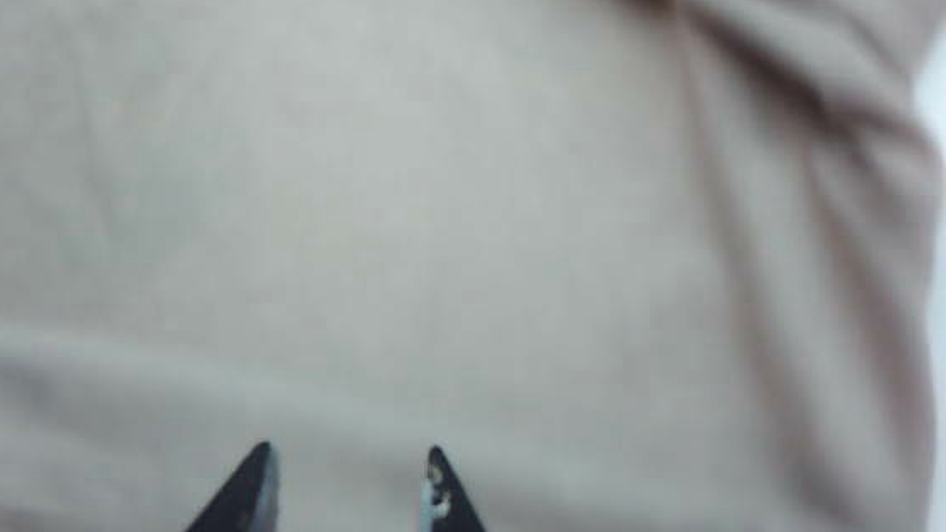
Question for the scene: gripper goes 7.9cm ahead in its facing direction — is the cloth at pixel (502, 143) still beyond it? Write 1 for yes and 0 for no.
1
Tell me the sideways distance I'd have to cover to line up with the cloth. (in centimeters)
Right 2.9cm
